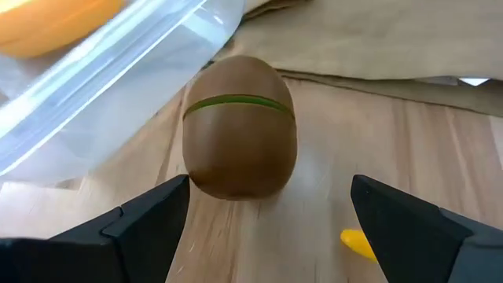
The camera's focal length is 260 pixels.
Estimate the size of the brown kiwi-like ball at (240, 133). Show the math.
Actual size ≈ 6.3 cm
Edges: (240, 56), (240, 200)
Apparent size = 200 - 56 = 144 px
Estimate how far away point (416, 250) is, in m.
0.072
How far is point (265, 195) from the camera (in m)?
0.111
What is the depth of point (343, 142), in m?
0.140
